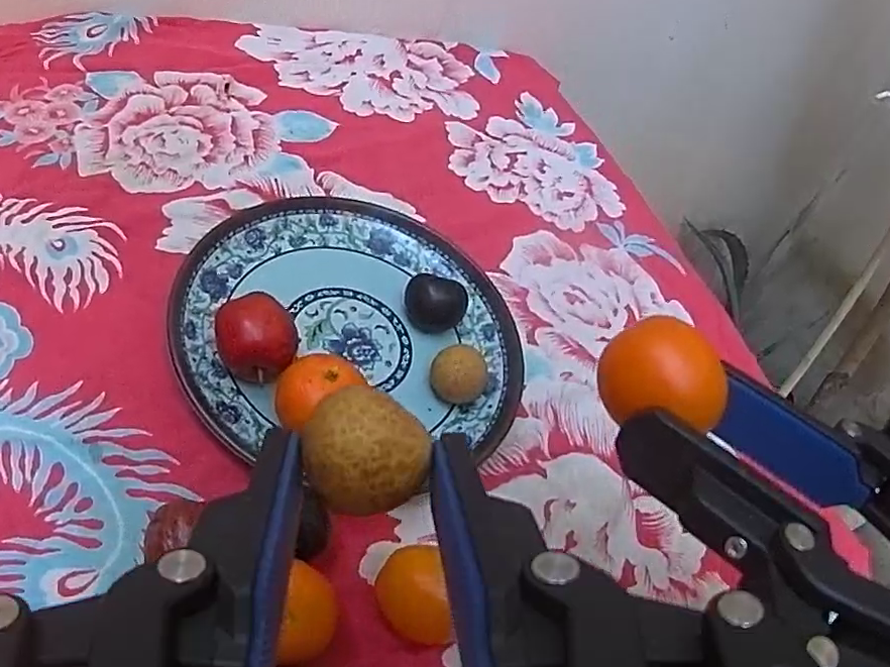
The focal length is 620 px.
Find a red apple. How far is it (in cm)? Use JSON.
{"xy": [253, 331], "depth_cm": 21.8}
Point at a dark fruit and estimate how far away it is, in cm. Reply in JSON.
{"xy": [433, 299], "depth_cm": 26.1}
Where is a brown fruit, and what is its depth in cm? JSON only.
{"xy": [365, 449], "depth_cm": 11.0}
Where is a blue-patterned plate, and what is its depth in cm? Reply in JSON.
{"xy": [337, 262], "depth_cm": 28.4}
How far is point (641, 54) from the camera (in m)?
0.540
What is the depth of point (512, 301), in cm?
30.1
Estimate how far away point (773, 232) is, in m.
0.934
